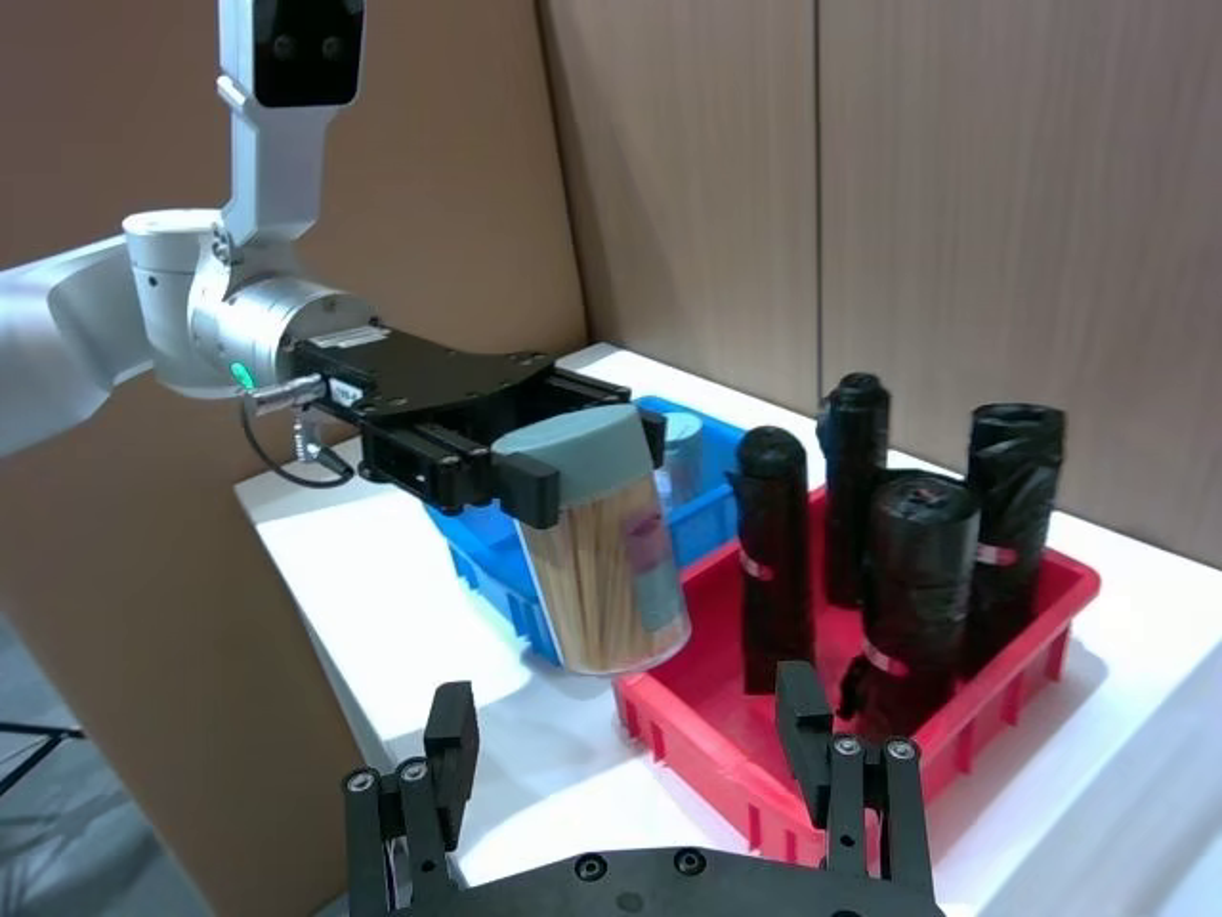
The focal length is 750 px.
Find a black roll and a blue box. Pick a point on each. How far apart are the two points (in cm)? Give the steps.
Black roll: pixel (770, 482), depth: about 38.8 cm
Blue box: pixel (506, 574), depth: about 48.7 cm
Gap across the image: about 16.1 cm
Depth gap = 48.7 - 38.8 = 9.9 cm
Distance = sqrt(gap across the image^2 + depth gap^2) = sqrt(16.1^2 + 9.9^2) = 18.9 cm
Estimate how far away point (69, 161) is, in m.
0.656
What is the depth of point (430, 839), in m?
0.128
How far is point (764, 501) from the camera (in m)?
0.394
